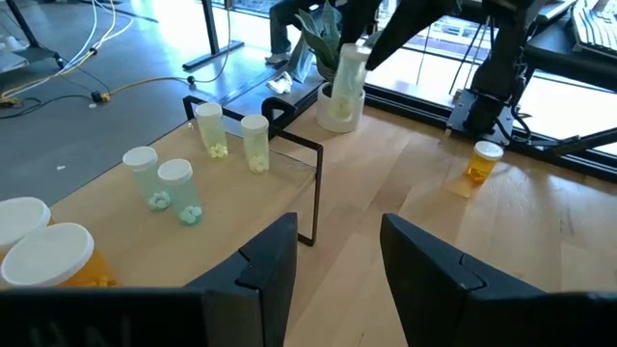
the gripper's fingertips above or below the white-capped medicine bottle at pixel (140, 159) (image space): below
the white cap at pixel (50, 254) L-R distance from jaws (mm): left by 174
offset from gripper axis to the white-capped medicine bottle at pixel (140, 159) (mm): left by 160, down by 23
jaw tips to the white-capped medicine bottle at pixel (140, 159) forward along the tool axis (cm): 16.3
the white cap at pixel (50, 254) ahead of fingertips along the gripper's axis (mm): 68
